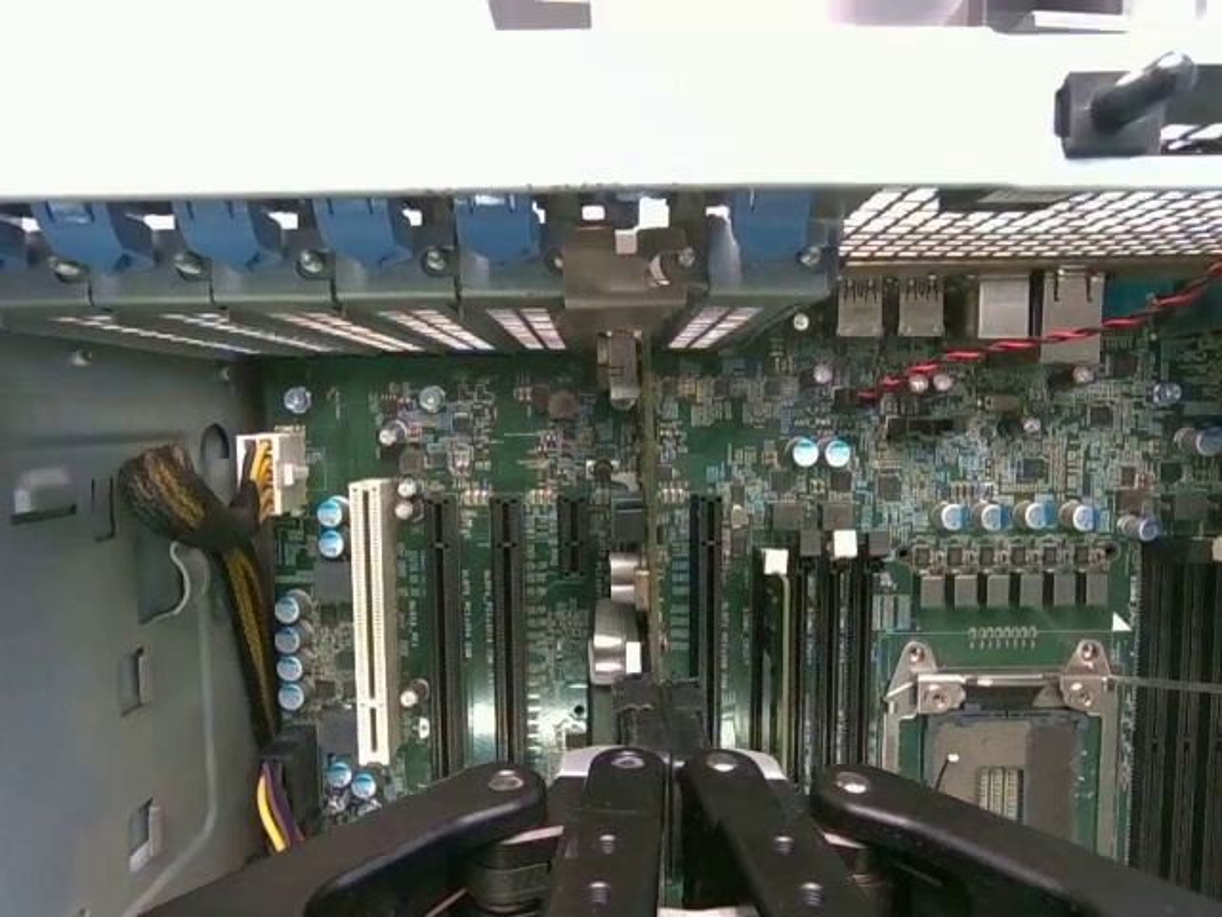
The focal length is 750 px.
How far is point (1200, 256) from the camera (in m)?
0.195
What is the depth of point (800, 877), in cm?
7.7
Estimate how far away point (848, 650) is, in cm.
23.5
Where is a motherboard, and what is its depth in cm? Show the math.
Position in the image: (892, 581)
Opposite edges: (276, 568), (1141, 591)
Apparent span = √((1141 − 276)² + (591 − 568)²) = 865 px
Actual span ≈ 27.4 cm
Depth = focal length × actual span / apparent span = 750 × 27.4 / 865 = 23.8 cm
